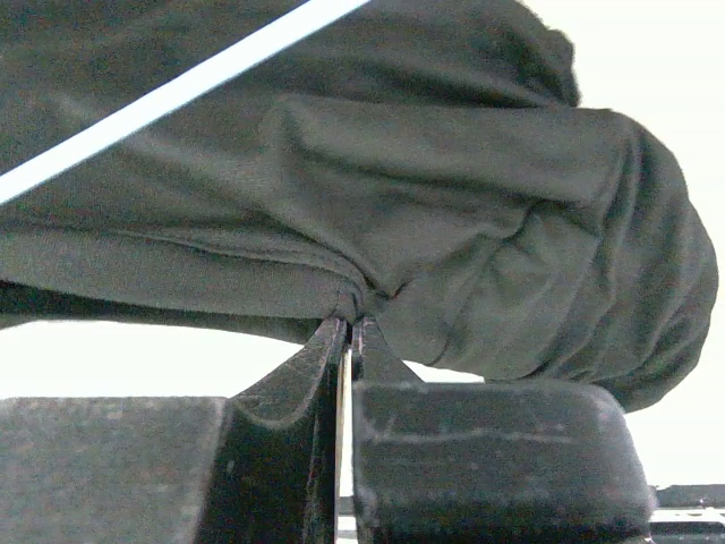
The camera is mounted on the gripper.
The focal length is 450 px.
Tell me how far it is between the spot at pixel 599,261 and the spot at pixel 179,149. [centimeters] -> 19.9 centimeters
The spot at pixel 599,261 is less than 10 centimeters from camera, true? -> no
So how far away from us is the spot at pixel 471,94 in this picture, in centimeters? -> 19.1 centimeters
